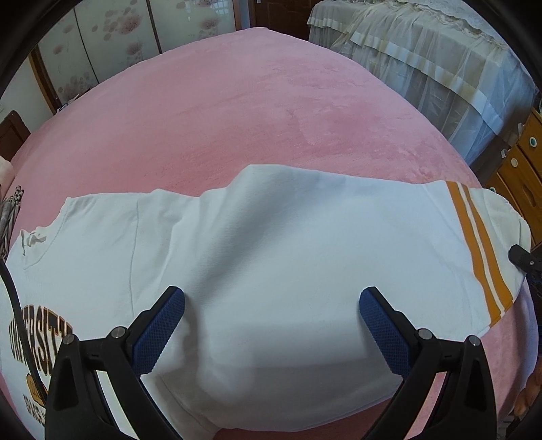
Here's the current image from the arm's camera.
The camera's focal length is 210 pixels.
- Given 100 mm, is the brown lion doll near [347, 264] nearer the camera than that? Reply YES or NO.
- can't see any brown lion doll
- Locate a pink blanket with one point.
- [220, 112]
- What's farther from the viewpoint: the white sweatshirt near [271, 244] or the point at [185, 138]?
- the point at [185, 138]
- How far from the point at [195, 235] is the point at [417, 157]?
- approx. 235 mm
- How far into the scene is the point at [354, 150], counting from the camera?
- approx. 180 mm
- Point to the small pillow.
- not in the image
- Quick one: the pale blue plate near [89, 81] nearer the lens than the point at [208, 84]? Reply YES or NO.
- no pale blue plate in this image
